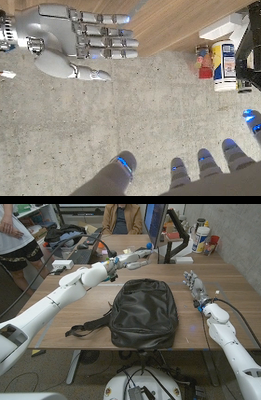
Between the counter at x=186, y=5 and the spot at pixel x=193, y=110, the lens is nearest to the counter at x=186, y=5.
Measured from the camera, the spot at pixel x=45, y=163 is 81 centimetres away.
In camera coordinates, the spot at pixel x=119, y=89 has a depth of 96 centimetres.
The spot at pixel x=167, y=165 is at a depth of 103 centimetres.
